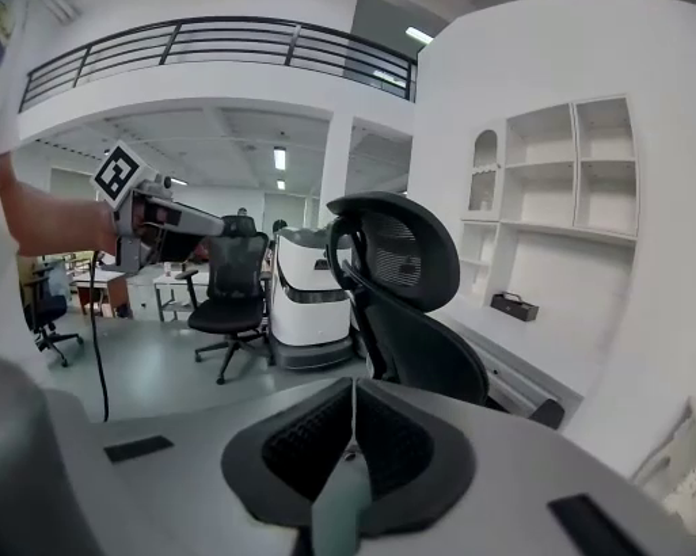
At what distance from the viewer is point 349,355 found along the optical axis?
5.483ft

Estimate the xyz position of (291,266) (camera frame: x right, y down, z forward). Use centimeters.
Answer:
(-38.7, -7.9, 137.1)

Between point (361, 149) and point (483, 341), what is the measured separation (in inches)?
143.68

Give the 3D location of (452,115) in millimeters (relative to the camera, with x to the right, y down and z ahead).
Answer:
(927, -1482, 1457)

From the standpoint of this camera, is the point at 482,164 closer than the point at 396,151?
Yes

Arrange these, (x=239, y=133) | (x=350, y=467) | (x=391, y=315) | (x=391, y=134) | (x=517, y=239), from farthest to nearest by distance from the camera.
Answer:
1. (x=239, y=133)
2. (x=391, y=134)
3. (x=517, y=239)
4. (x=350, y=467)
5. (x=391, y=315)

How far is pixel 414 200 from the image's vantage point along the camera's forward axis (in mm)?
2155

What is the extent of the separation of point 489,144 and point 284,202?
436.9 cm

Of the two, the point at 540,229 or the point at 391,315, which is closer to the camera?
the point at 391,315

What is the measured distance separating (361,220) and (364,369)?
5.061 feet

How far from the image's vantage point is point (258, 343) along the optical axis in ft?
5.89

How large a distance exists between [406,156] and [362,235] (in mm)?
3806

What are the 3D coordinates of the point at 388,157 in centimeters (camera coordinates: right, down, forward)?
(74.5, -226.2, 351.1)

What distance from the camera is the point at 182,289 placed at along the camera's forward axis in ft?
7.46

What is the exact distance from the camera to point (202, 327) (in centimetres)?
116.2

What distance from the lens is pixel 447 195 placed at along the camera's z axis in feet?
5.34

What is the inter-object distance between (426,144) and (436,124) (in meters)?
0.24

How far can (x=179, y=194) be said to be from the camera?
4.19m

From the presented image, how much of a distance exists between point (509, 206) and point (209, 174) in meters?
6.04

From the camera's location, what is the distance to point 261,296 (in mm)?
1748

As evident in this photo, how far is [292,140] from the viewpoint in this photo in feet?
10.29

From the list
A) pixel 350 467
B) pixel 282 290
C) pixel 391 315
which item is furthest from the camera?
pixel 282 290

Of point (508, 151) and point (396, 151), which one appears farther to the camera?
point (396, 151)
